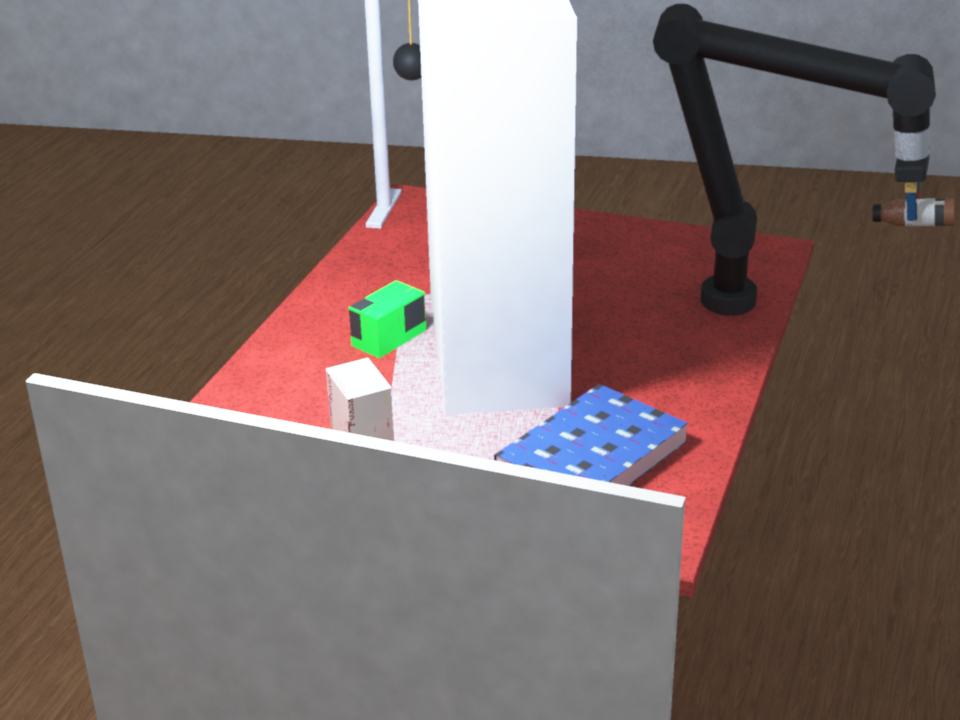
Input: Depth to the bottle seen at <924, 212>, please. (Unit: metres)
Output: 2.45
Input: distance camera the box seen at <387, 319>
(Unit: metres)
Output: 2.48
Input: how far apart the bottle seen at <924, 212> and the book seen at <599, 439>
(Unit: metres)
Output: 0.69
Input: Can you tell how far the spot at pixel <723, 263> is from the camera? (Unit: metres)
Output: 2.57
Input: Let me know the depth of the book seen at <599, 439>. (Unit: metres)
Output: 2.23
